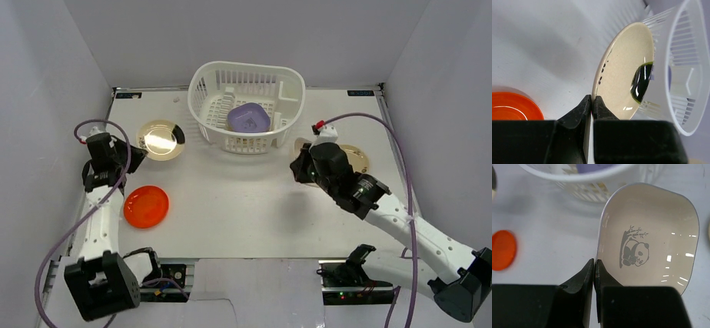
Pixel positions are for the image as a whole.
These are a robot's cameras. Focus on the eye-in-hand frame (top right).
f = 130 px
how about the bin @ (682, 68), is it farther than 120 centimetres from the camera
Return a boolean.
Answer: False
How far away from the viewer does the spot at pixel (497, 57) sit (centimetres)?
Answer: 22.6 centimetres
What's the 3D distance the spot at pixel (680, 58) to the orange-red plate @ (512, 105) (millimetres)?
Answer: 604 millimetres
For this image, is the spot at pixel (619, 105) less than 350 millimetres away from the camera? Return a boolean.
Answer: True
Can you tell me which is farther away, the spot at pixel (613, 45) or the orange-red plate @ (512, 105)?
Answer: The orange-red plate @ (512, 105)
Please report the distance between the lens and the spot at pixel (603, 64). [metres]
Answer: 0.138 metres
